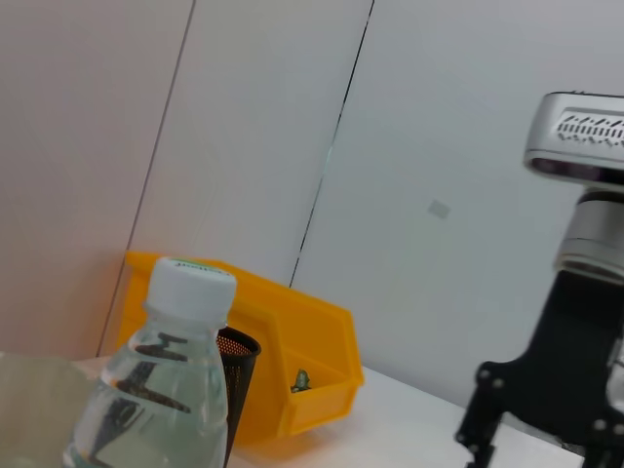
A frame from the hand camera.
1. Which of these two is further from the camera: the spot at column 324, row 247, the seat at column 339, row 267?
No seat in view, so I can't say.
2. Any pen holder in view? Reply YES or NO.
YES.
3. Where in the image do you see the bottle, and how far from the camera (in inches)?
column 167, row 391, 8 inches
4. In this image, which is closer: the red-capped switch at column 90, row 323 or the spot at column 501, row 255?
I don't see a red-capped switch.
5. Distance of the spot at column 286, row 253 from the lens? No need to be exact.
About 37 inches.
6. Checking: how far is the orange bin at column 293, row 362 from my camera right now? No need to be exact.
About 24 inches.
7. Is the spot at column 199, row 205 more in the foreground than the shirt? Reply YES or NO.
No shirt in view, so I can't say.
